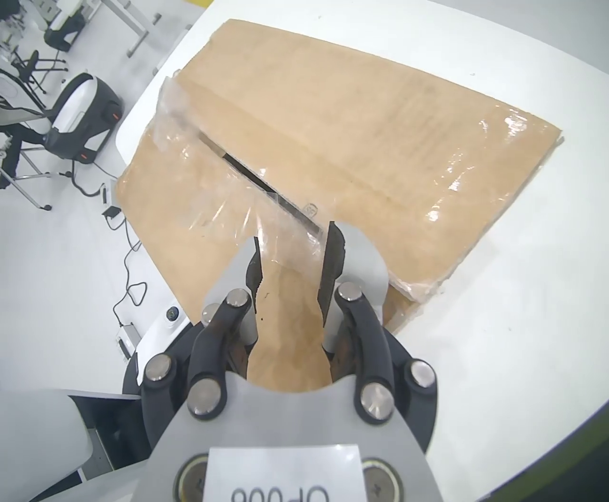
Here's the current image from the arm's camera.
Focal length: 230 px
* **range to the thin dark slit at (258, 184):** 17.1cm
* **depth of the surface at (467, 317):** 23.3cm
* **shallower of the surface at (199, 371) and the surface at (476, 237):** The surface at (199, 371)
